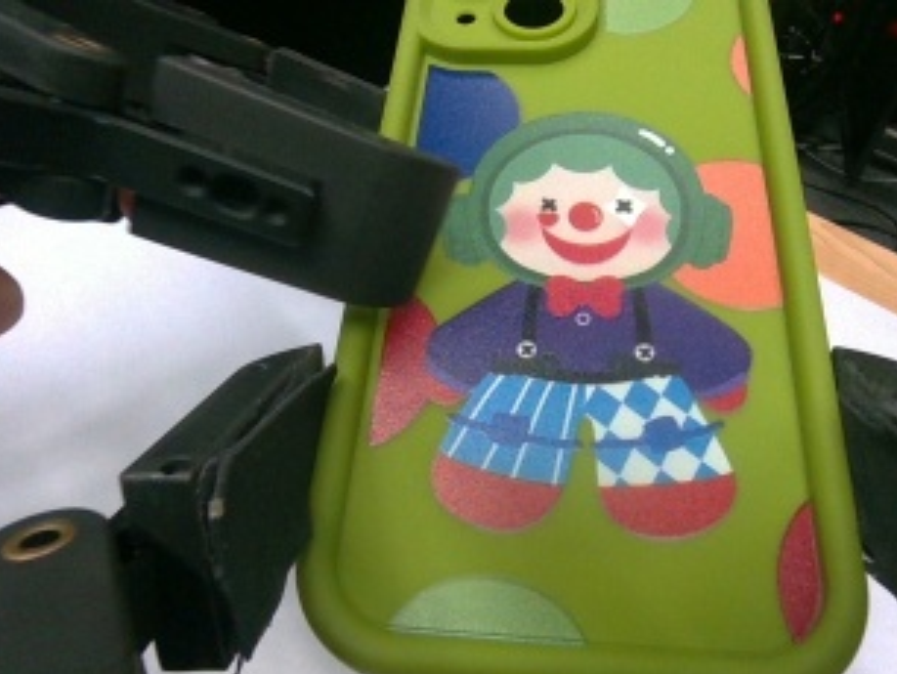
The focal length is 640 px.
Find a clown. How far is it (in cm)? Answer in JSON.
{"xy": [581, 347], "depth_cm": 9.9}
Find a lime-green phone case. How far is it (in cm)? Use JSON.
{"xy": [587, 517], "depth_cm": 8.9}
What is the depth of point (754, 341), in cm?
9.7
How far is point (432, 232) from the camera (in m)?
0.10
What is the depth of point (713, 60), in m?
0.13
